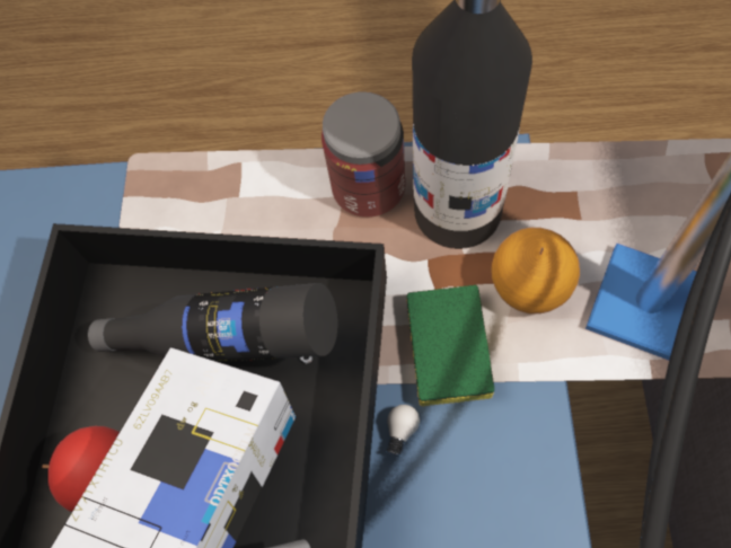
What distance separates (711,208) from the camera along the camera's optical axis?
0.548 metres

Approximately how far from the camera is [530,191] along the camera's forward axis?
799mm

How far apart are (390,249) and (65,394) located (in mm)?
332

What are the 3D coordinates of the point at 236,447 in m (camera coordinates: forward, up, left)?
(0.587, -0.127, 0.095)

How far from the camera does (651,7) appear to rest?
5.728ft

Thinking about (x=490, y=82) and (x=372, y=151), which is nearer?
(x=490, y=82)

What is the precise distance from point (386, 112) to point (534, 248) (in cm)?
17.8

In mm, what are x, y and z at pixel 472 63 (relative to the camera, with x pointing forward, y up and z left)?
(545, 144, -73)

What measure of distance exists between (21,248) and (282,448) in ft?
1.116

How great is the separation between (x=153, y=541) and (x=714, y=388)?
0.820 meters

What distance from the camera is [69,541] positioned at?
1.841 ft

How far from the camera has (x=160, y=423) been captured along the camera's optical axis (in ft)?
1.987

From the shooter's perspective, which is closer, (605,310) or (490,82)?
(490,82)

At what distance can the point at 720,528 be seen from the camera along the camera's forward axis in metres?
1.088

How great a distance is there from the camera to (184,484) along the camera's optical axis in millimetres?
575

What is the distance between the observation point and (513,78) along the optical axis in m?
0.561
